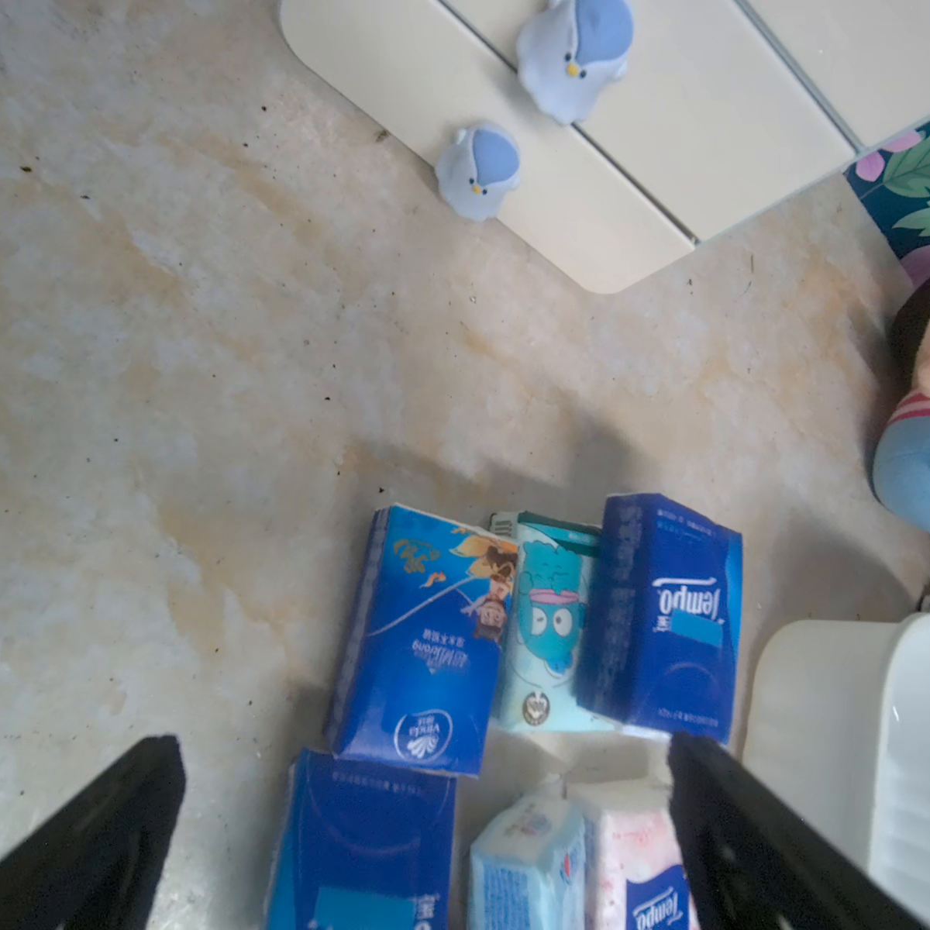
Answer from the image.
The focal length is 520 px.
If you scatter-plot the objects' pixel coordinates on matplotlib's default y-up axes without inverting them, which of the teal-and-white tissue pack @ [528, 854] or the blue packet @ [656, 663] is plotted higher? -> the teal-and-white tissue pack
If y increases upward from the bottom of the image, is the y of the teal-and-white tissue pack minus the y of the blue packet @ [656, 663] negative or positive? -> negative
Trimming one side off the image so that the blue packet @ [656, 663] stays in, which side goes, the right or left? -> left
